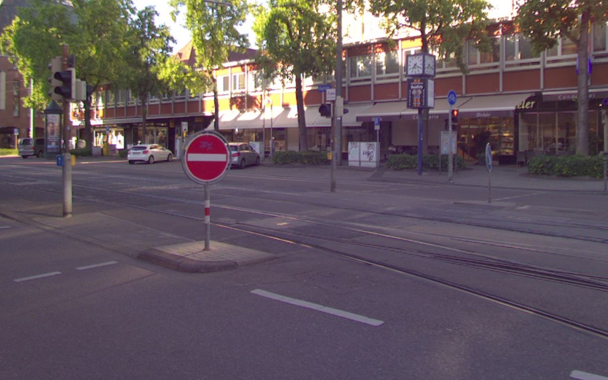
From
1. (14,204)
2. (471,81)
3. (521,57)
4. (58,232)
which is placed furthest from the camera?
(471,81)

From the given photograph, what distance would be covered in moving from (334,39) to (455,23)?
10.5 m

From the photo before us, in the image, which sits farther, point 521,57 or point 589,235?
point 521,57

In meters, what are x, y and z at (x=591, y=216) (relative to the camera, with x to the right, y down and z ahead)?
(5.87, 0.53, 10.92)

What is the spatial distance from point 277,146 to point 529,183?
90.8ft

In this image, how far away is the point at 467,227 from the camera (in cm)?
966

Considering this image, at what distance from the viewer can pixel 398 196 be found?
16.6m

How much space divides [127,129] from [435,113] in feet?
137

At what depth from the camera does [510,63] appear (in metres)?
28.5

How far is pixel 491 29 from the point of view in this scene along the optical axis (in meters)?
28.9

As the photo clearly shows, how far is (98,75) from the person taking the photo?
179 ft

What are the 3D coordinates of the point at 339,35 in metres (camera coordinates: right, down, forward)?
(2.20, -9.09, 31.89)

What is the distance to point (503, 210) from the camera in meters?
12.0

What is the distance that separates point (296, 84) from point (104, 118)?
3536 centimetres

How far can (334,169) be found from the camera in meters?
32.2

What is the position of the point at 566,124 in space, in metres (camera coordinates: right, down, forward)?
(17.17, -4.14, 34.47)

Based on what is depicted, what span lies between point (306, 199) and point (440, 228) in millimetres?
5776

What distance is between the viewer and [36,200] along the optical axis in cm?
1417

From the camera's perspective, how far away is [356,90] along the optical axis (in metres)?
36.2

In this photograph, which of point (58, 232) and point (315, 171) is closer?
point (58, 232)

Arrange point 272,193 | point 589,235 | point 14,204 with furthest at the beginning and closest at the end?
point 272,193, point 14,204, point 589,235

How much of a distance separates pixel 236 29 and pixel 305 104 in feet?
29.6

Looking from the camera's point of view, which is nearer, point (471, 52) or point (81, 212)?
point (81, 212)
